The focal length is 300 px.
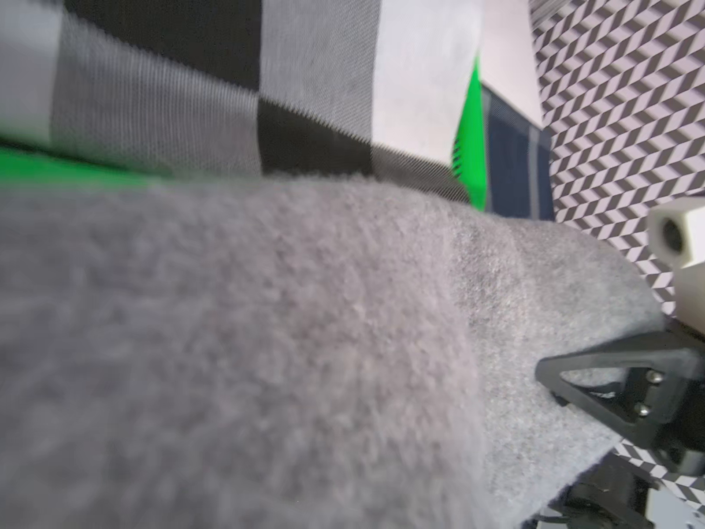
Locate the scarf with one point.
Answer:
[315,320]

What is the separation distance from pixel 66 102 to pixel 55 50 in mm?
20

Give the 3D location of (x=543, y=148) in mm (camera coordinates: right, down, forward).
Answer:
(371, -210, 542)

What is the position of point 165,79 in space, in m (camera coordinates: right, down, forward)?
(-0.090, -0.084, 0.157)

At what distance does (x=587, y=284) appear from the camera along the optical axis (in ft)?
0.55

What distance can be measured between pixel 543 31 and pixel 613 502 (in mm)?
795

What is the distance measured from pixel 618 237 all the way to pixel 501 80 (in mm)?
368

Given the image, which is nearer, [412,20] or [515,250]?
[515,250]

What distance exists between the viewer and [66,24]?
14.1 cm

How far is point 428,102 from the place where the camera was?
24.1 centimetres

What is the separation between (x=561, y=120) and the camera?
59.8 centimetres

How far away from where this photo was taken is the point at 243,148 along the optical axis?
6.88 inches

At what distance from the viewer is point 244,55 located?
0.573 feet

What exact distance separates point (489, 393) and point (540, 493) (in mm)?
72

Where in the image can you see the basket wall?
(472, 128)

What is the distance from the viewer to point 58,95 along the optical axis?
13.8 centimetres

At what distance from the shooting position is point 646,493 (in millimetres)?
275

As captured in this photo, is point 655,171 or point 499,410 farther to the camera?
point 655,171

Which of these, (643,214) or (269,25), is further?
(643,214)
